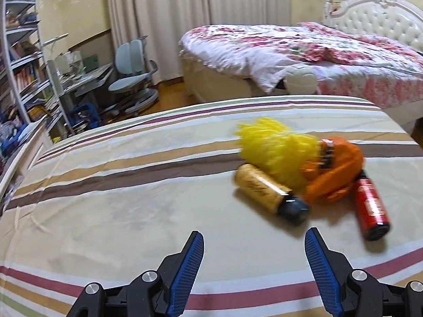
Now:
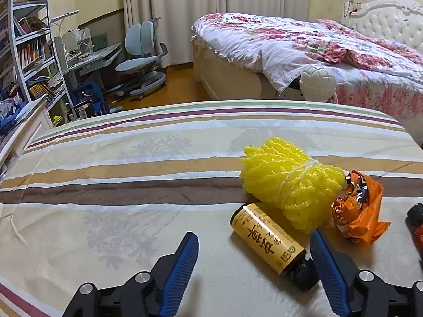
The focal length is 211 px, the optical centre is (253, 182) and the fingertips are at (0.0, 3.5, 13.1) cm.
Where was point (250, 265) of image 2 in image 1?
[251, 211]
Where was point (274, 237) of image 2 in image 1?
[266, 183]
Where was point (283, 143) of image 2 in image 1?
[270, 120]
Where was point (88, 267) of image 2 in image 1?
[113, 235]
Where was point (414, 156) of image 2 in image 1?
[387, 128]
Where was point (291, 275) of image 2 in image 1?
[283, 208]
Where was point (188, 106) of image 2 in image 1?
[187, 108]
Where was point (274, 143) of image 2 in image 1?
[260, 121]
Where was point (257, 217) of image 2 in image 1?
[252, 171]
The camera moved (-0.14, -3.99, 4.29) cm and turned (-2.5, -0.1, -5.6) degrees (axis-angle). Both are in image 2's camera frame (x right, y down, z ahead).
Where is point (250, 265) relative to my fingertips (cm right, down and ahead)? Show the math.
Same point in image 1: (251, 211)
Lens distortion: small
With the camera's turn undone = (251, 211) rotated by (2.5, 0.1, 5.6) degrees = (249, 201)
Parallax in y = 201 − 265 = -64 px
Pixels from centre = 201 − 182 = 19 px
Depth = (focal length × move down − pixels from centre × move ahead) ÷ parallax = (211 × (-3.99) − 19 × 4.29) ÷ (-64) = (-841.89 − 81.51) ÷ (-64) = -923.4 ÷ (-64) = 14.4 cm
Right of the camera ≈ -0.2 cm
Down from the camera ≈ 6.0 cm
From the fingertips = (right, down, depth) − fingertips = (-0.2, 6.0, 14.4) − (0.0, 3.5, 13.1) = (-0.2, 2.5, 1.3) cm
Would the fingertips close on that exact spot? no
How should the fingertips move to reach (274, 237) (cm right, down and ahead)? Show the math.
Same point in image 1: (266, 183)
Lens distortion: small
With the camera's turn undone = (266, 183) rotated by (2.5, 0.1, 5.6) degrees = (267, 175)
Parallax in y = 175 − 237 = -62 px
Pixels from centre = 175 − 182 = -7 px
Depth = (focal length × move down − pixels from centre × move ahead) ÷ parallax = (211 × (-3.99) − (-7) × 4.29) ÷ (-62) = (-841.89 − (-30.03)) ÷ (-62) = -811.86 ÷ (-62) = 13.1 cm
Right of the camera = (x − centre x) × depth ÷ focal length = (274 − 253) × 13.1 ÷ 211 = 1.3 cm
Down from the camera = (y − centre y) × depth ÷ focal length = (237 − 182) × 13.1 ÷ 211 = 3.4 cm
From the fingertips = (right, down, depth) − fingertips = (1.3, 3.4, 13.1) − (0.0, 3.5, 13.1) = (1.3, -0.1, 0.0) cm
Would the fingertips close on that exact spot? yes
